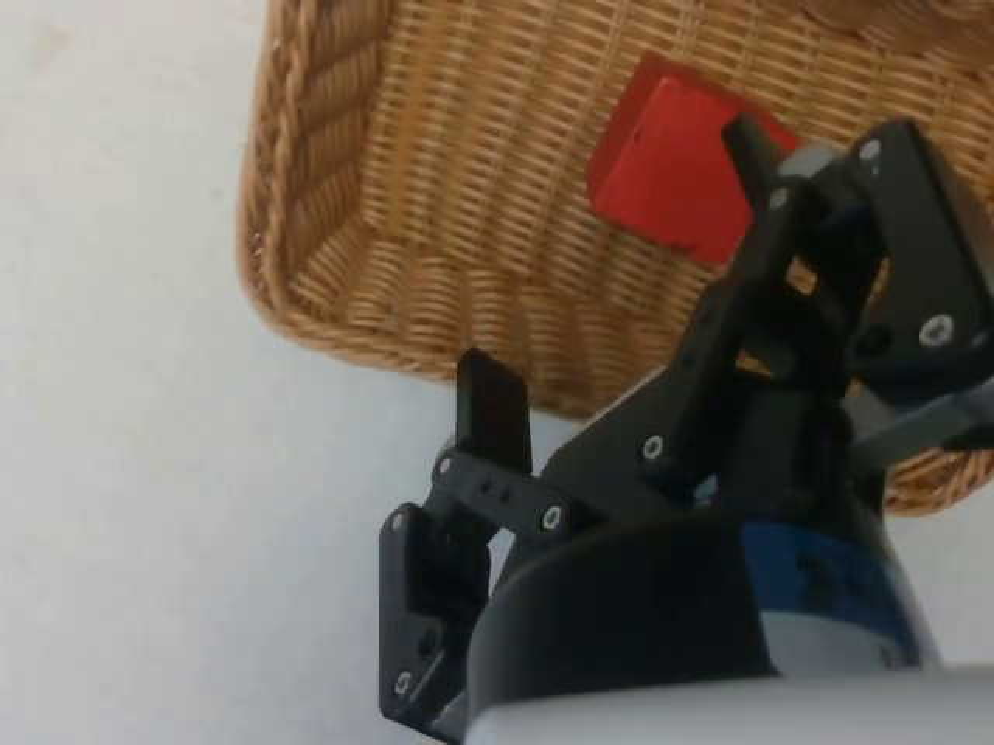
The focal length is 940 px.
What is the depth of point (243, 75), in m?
0.356
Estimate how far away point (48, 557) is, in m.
0.477
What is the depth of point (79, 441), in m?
0.441
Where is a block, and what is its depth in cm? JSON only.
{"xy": [676, 163], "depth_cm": 31.2}
